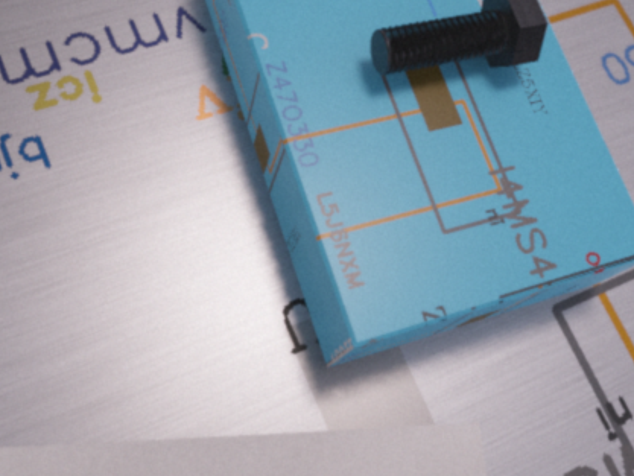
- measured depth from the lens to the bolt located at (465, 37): 16 cm
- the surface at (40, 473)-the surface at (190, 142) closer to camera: the surface at (40, 473)
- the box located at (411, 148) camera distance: 16 cm
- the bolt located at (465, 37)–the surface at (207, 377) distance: 9 cm
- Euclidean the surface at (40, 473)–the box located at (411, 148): 10 cm
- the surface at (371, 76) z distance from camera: 16 cm
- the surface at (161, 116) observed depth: 18 cm
